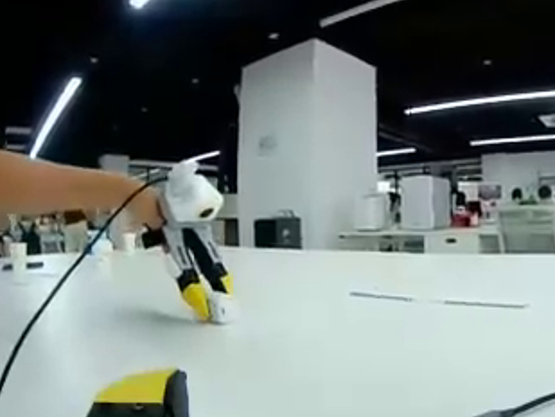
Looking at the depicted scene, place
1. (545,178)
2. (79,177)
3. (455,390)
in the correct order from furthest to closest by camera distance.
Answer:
(545,178) > (79,177) > (455,390)

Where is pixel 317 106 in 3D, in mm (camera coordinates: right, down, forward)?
(339, -943, 3451)

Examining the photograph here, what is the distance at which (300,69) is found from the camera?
3558mm

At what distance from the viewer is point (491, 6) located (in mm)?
2674

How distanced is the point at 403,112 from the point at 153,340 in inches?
213.84

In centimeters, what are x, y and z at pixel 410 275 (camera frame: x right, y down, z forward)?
(29.1, 15.1, 79.4)

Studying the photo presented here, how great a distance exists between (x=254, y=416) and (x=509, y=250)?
7.067ft

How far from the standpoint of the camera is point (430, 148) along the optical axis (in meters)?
5.252

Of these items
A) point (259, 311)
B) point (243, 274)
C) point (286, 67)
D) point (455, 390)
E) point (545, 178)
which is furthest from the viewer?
point (545, 178)

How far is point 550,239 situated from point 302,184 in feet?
7.278

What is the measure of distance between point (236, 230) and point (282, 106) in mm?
1482

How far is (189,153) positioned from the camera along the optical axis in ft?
20.955

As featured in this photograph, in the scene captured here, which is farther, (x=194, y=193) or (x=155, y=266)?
(x=155, y=266)

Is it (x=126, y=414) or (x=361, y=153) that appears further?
(x=361, y=153)

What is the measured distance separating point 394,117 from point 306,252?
4456mm

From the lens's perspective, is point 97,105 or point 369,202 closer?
point 369,202

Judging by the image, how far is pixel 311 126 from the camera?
3.418 meters

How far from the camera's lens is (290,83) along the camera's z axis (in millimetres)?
3640

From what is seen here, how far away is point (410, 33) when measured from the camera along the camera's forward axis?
11.218ft

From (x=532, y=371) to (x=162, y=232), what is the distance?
47.3 cm

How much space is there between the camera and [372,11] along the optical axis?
123.48 inches

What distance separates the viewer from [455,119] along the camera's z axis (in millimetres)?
5170

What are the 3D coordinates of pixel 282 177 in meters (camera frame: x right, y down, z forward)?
(0.048, -0.296, 3.623)
